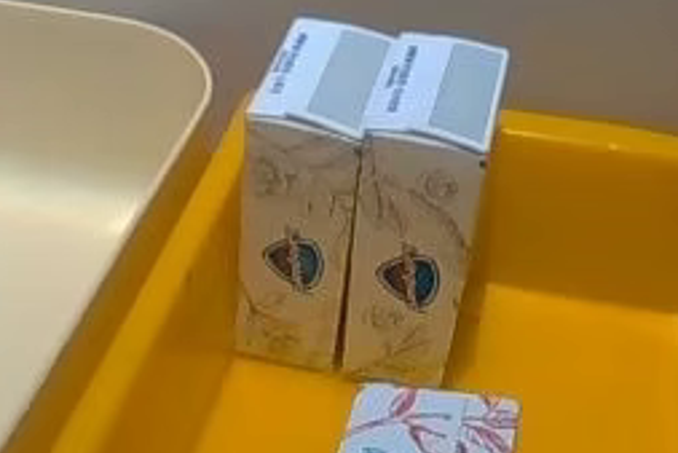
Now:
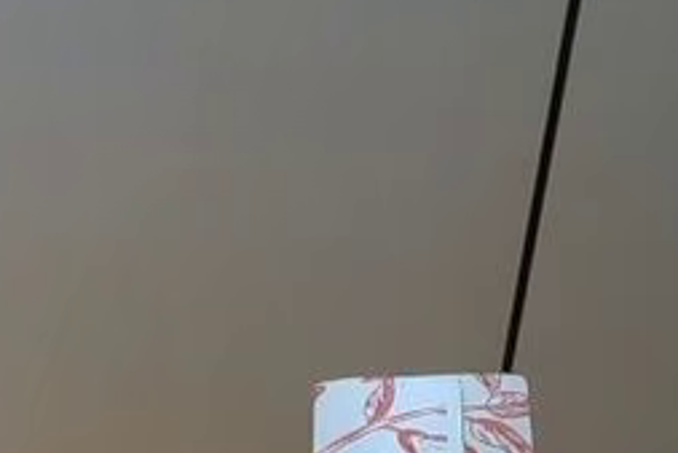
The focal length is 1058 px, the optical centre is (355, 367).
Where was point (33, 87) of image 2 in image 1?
out of view
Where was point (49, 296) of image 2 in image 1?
out of view
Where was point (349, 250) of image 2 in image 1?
out of view
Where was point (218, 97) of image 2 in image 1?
out of view
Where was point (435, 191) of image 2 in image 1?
out of view
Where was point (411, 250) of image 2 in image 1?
out of view
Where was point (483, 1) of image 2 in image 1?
out of view
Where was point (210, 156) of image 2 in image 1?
out of view
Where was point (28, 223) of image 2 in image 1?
out of view
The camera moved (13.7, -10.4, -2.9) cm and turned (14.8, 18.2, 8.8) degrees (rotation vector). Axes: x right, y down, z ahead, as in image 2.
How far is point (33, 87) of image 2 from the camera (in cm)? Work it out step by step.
In image 1: out of view, so can't triangulate
Estimated depth: about 31.5 cm
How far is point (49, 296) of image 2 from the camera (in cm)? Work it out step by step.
In image 1: out of view, so can't triangulate
Estimated depth: about 34.9 cm
